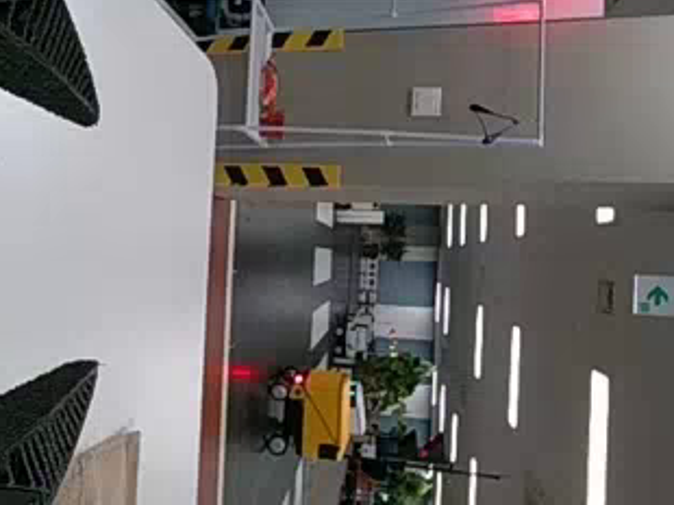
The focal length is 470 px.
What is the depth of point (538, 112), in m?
1.759
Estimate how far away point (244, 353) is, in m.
3.686
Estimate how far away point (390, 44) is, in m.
2.102
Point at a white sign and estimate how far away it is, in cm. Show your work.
Pixel: (657, 290)
Edge pixels: (657, 277), (657, 314)
Apparent size = 314 - 277 = 37 px
Real size ≈ 20.9 cm
Distance = focal length × real size / apparent size = 470 × 20.9 / 37 = 265.5 cm
